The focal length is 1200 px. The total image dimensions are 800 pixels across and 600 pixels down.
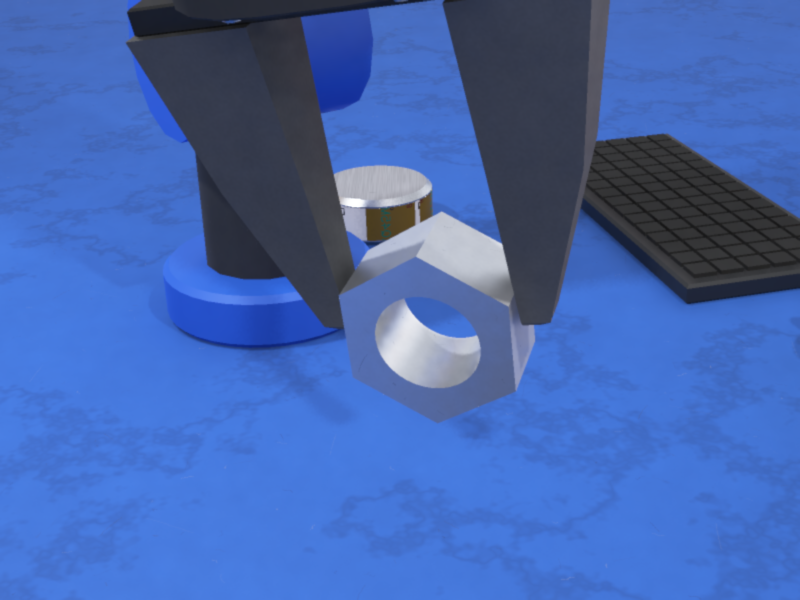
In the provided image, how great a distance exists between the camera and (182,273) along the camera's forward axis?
758mm

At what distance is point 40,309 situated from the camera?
0.799 meters

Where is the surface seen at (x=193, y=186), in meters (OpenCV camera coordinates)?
(-0.174, -0.095, 1.012)

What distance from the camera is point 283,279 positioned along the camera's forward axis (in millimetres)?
744

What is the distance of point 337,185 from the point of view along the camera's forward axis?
2.946ft

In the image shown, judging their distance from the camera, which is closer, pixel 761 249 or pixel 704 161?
pixel 761 249

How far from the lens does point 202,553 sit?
0.552 m

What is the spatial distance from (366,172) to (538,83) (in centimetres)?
70.3

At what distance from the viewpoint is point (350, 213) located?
871 mm

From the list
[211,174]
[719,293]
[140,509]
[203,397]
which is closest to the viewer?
[211,174]

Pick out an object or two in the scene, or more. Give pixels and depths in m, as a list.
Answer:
- nut (422,353): 0.281 m
- can (383,201): 0.867 m

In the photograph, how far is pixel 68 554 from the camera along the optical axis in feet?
1.820

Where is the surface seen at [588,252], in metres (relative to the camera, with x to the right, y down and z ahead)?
(0.134, -0.034, 0.857)

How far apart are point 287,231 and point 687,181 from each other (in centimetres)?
72.1

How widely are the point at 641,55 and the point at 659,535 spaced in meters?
0.917

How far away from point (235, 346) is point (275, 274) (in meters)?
0.051

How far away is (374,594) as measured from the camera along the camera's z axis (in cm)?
52.2

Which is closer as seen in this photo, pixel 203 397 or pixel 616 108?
pixel 203 397
